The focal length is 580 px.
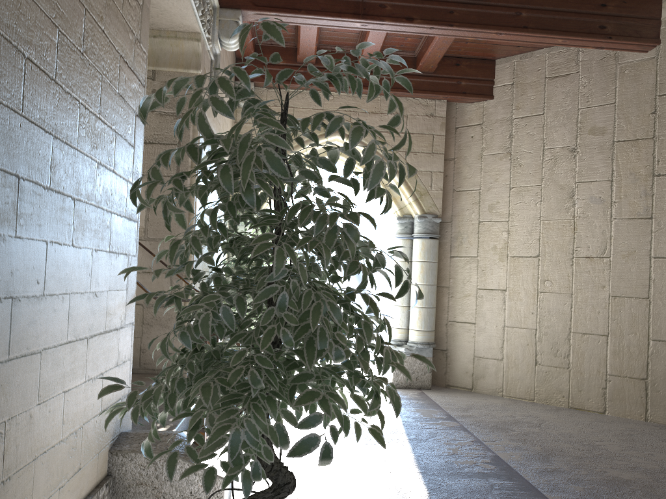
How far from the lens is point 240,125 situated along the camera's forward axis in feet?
4.06

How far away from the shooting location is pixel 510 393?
5.52m

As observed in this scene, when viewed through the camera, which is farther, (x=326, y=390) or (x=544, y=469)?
(x=544, y=469)

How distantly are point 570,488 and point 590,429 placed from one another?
59.7 inches

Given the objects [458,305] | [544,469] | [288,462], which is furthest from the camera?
[458,305]

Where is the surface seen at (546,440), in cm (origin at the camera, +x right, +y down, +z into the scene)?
(148, 114, 400)

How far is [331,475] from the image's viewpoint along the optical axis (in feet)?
10.1

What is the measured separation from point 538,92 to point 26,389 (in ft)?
17.3

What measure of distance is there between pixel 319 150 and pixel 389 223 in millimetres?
2085

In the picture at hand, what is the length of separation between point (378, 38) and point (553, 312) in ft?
9.55

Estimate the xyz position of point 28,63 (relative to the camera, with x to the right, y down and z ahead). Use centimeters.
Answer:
(-69, -48, 131)

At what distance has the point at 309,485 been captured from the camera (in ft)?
9.51

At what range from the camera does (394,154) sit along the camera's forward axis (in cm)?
135

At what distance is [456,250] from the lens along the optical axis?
5.96m

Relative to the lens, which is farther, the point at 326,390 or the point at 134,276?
the point at 134,276

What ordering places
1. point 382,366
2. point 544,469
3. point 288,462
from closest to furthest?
point 382,366
point 288,462
point 544,469

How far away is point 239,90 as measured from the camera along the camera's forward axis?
1363 mm

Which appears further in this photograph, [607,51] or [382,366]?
[607,51]

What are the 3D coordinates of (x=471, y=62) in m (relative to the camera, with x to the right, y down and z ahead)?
(1.38, -2.13, 5.74)

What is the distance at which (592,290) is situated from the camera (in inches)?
200

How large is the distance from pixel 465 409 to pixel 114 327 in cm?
358

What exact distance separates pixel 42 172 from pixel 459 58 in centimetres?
511

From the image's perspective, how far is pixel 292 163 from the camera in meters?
1.67
